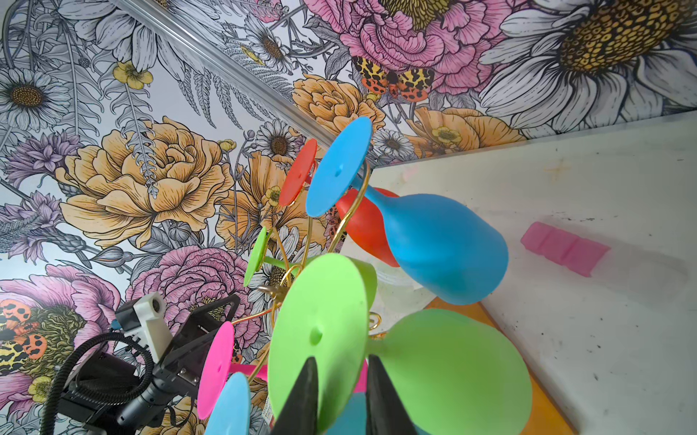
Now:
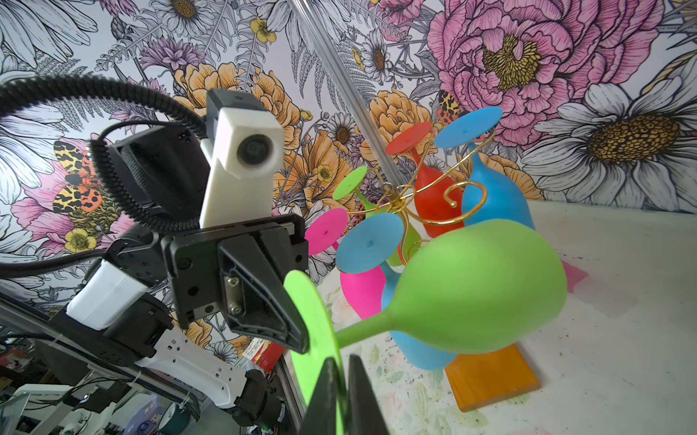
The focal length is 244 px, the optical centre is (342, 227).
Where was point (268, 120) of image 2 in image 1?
moved
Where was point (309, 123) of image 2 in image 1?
[235, 152]
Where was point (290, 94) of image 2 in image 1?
[199, 131]
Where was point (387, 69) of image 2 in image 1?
[286, 55]
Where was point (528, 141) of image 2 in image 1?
[480, 81]
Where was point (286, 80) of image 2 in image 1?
[187, 118]
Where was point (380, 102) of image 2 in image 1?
[301, 93]
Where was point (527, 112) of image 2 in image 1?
[463, 47]
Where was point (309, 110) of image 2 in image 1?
[229, 137]
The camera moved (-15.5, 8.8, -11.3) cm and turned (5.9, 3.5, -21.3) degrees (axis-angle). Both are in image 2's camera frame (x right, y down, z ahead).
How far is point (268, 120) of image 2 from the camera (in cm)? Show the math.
Match in image 1: it moved, so can't triangulate
Depth by eye ~ 14.4 cm
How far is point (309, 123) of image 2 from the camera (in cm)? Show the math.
Match in image 1: (235, 152)
Lens distortion: small, but non-square pixels can throw off triangulation
Depth by eye ~ 80.6 cm
